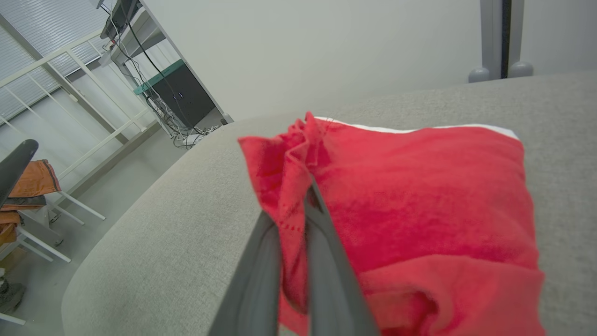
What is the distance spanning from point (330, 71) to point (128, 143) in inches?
109.48

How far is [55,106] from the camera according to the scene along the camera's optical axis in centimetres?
217.1

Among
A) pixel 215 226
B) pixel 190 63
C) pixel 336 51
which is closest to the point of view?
pixel 215 226

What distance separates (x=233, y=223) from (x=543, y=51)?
0.628m

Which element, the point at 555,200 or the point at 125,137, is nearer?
the point at 555,200

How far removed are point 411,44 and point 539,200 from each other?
492mm

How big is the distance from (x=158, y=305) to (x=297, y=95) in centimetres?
71.5

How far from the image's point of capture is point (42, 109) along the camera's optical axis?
212.5cm

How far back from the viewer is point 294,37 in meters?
0.649

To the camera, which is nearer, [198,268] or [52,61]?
[198,268]

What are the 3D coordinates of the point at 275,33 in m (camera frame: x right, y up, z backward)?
(-0.069, 0.397, -0.671)

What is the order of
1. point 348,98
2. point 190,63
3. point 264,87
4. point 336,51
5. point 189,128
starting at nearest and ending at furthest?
point 336,51, point 348,98, point 264,87, point 190,63, point 189,128

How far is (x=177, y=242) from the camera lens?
28.3 centimetres

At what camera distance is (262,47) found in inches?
28.74

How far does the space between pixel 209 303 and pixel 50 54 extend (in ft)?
10.237

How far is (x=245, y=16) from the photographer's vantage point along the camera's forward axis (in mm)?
677

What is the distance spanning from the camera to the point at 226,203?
29.2 centimetres

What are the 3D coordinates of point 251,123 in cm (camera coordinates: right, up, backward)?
(-10.5, 9.9, -50.9)

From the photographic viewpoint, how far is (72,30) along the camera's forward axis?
81.89 inches

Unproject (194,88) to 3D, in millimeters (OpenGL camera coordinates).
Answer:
(-925, 704, -2016)

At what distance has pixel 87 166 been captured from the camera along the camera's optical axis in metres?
2.428

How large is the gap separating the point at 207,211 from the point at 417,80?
0.562 metres

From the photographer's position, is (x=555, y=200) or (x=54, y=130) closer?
(x=555, y=200)
